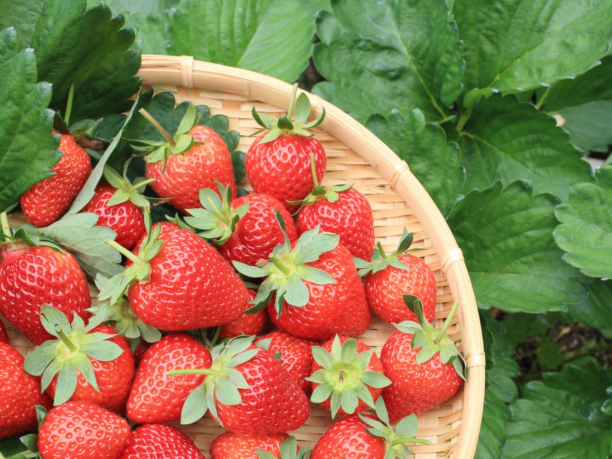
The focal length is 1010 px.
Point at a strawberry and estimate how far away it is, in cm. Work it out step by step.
Location: (177, 282)
Edge pixels: (125, 270), (247, 300)
Span in the image = √((247 − 125)² + (300 − 270)²) = 126 px
True span ≈ 4.4 cm
Distance from the camera = focal length × true span / span in the image = 1010 × 4.4 / 126 = 35.3 cm
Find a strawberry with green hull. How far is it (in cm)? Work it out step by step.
Location: (420, 364)
Edge pixels: (413, 413), (420, 300)
Span in the image = √((420 − 413)² + (413 − 300)²) = 113 px
True span ≈ 4.2 cm
Distance from the camera = focal length × true span / span in the image = 1010 × 4.2 / 113 = 37.5 cm
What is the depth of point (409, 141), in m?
0.433
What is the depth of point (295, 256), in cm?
35.9
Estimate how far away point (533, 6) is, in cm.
44.7
